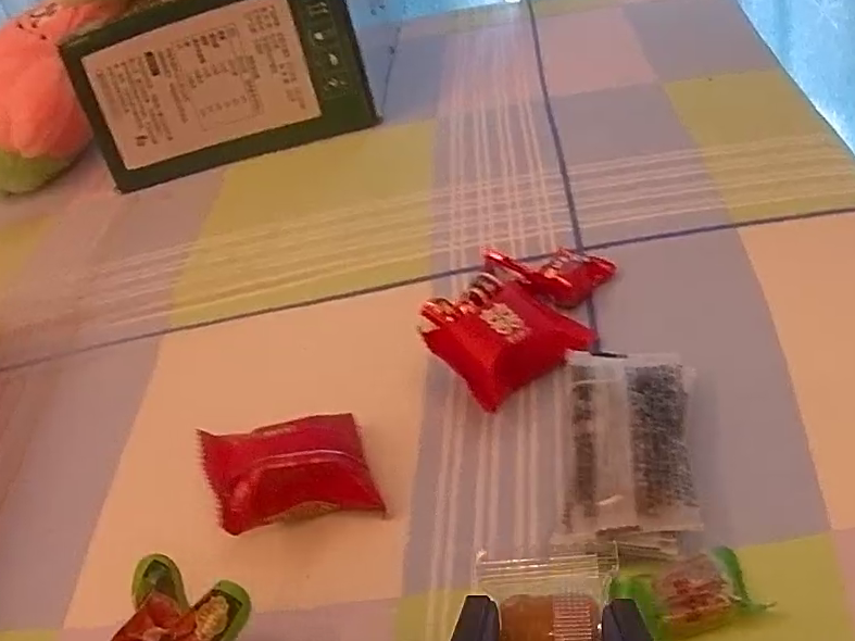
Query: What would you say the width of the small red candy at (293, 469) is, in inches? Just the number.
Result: 1.4
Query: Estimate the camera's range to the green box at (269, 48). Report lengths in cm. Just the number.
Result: 46.4
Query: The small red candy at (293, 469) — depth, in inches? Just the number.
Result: 11.2
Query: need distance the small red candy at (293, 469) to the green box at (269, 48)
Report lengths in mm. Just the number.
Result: 326
